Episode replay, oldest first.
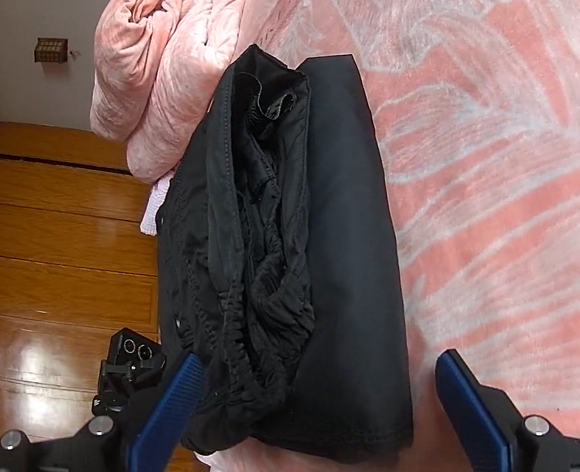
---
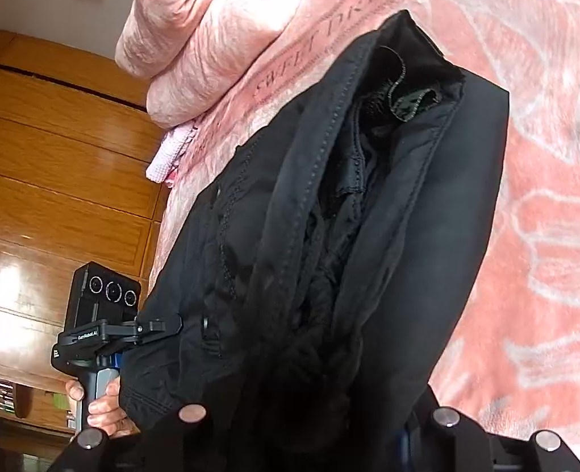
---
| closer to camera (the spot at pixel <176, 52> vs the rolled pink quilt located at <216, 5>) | the rolled pink quilt located at <216, 5> |
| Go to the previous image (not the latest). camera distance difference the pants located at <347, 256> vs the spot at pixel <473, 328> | 3.1 centimeters |
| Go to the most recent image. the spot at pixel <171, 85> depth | 86.2 centimeters |
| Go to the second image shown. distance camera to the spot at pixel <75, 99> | 197.9 centimeters |
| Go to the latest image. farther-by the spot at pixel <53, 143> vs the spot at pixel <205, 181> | 113.1 centimeters |
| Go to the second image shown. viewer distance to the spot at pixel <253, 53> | 66.4 centimeters |
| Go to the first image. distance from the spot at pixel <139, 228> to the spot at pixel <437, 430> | 242.0 centimeters |
